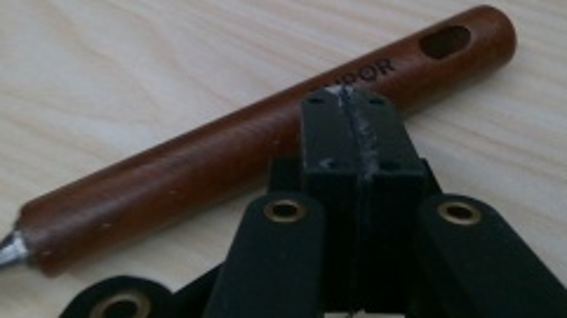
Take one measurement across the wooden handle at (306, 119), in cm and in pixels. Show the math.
True size ≈ 12.5 cm
Edge pixels: (26, 245), (512, 28)
Size in the image = √((512 - 26)² + (245 - 28)²) = 532 px
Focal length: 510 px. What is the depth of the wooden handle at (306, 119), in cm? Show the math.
Depth = focal length × true size / size in the image = 510 × 12.5 / 532 = 12.0 cm
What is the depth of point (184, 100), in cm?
14.2
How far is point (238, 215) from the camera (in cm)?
11.2
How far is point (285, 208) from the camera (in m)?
0.07
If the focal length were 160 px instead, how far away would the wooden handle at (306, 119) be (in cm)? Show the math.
Depth = focal length × true size / size in the image = 160 × 12.5 / 532 = 3.8 cm
